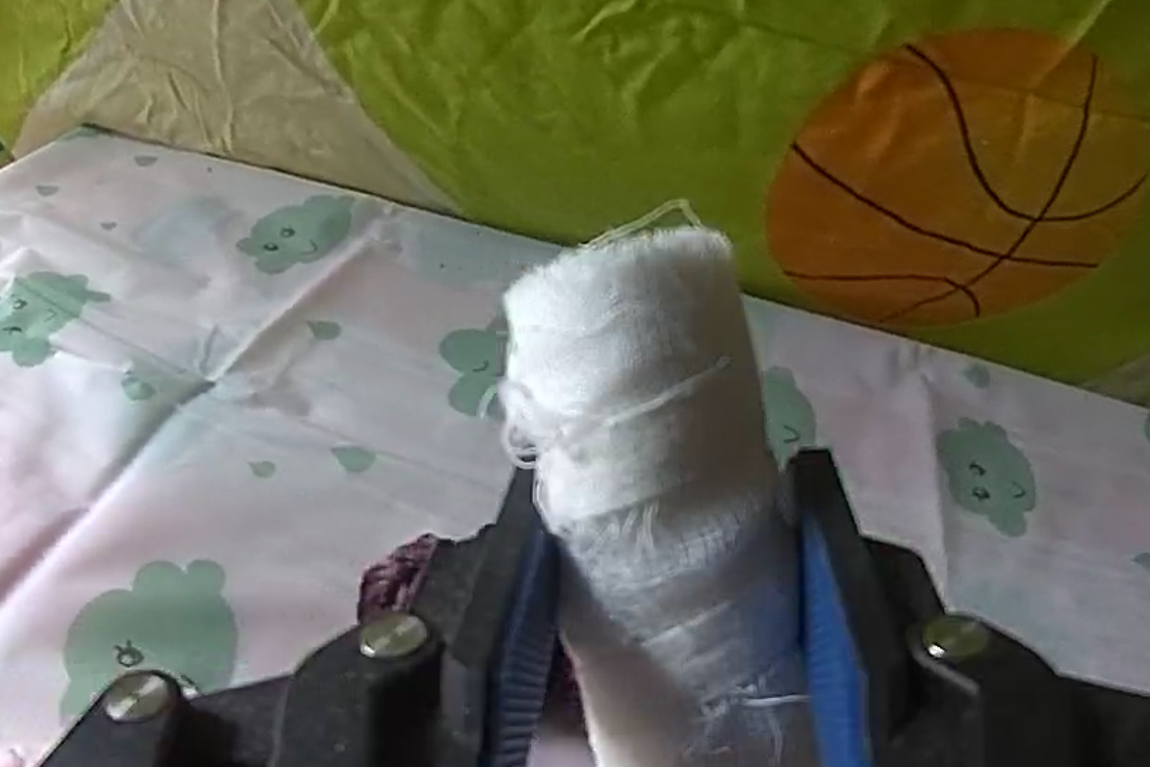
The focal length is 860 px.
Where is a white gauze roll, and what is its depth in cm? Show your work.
Pixel: (632, 385)
Edges: (562, 565), (781, 517)
Size in the image = sqrt((781 - 562)**2 + (565 - 517)**2) = 224 px
Physical size ~ 2.7 cm
Depth = focal length * physical size / size in the image = 860 * 2.7 / 224 = 10.4 cm
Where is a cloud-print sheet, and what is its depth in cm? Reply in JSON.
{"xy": [131, 403], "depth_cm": 23.8}
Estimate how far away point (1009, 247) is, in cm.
33.6
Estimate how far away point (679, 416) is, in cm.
9.8
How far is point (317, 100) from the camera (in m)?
0.35
